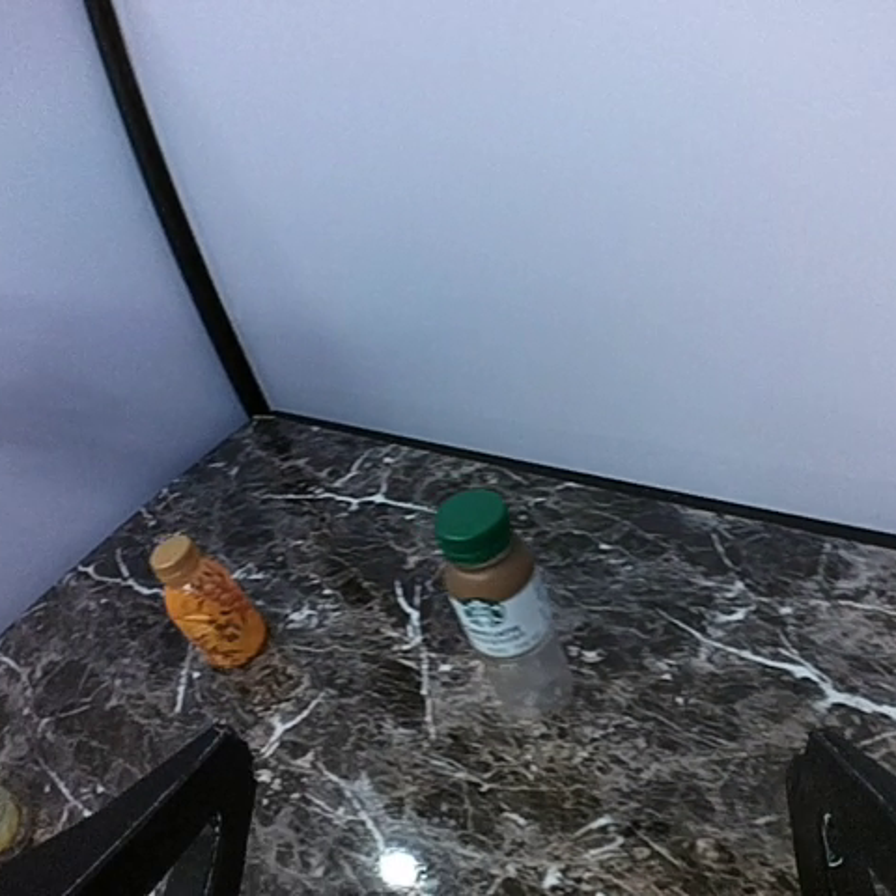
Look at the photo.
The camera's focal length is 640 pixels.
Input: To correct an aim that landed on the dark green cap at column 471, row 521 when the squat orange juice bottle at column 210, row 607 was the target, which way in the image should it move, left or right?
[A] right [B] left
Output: B
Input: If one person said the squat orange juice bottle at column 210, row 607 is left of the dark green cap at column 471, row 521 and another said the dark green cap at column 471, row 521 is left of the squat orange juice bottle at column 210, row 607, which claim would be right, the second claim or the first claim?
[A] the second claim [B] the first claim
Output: B
